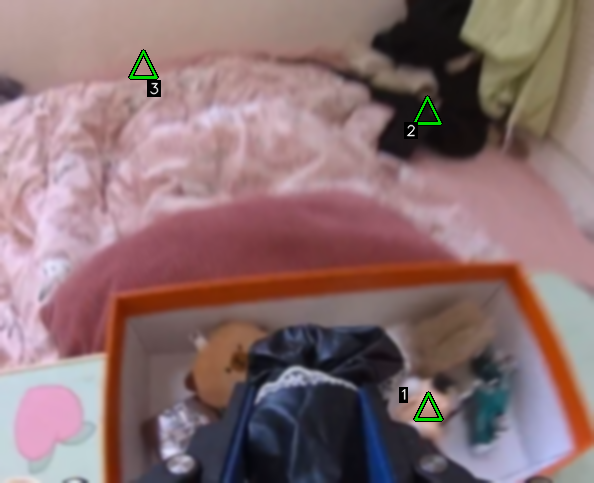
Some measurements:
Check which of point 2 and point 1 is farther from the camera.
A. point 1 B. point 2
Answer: B.
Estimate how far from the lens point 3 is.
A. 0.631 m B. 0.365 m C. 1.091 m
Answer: C.
